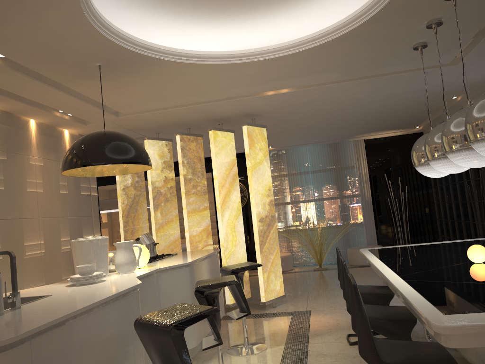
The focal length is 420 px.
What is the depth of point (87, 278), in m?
3.01
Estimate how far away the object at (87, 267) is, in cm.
303.4
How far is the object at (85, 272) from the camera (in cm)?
303.3
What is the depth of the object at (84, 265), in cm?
303.5
